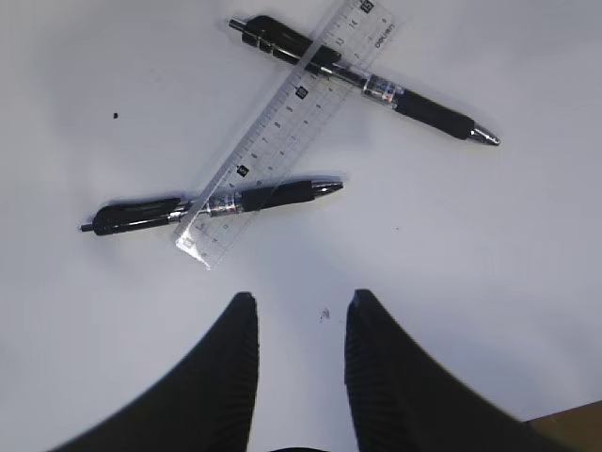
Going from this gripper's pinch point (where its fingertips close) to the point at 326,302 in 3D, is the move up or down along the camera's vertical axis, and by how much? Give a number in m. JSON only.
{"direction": "down", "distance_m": 0.028}

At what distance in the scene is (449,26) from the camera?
0.741ft

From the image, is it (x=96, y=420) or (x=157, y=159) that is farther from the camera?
(x=96, y=420)

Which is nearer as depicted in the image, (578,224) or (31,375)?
(578,224)

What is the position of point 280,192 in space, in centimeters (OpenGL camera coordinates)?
(-1.2, 0.8, -24.2)

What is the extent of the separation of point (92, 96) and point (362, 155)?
148 mm

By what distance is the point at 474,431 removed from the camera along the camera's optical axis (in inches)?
2.46

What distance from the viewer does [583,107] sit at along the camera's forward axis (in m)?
0.228

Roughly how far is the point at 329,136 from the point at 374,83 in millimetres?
35

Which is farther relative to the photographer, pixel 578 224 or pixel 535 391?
pixel 535 391

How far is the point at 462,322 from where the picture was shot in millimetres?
257

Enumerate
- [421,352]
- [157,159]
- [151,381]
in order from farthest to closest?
1. [151,381]
2. [157,159]
3. [421,352]

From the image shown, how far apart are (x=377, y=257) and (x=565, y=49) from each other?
5.39 inches

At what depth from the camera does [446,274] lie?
9.91 inches

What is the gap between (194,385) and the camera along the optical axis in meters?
0.076

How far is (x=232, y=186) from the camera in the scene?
9.55 inches

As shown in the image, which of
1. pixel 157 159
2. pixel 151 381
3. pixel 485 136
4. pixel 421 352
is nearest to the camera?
pixel 421 352

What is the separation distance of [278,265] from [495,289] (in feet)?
0.388

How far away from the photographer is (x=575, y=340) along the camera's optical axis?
9.94 inches

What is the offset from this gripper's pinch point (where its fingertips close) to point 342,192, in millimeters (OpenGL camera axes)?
(23, 34, -126)

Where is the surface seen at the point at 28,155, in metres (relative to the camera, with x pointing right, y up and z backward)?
(-0.154, 0.029, -0.261)

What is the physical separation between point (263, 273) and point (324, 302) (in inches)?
1.51

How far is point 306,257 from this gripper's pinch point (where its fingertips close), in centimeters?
13.6

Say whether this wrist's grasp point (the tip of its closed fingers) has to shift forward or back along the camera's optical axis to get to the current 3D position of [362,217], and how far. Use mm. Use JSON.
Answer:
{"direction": "forward", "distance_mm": 128}

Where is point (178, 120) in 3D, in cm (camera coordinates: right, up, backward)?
(-6.7, 4.7, -24.8)

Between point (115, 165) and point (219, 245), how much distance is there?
73 mm

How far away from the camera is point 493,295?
252 millimetres
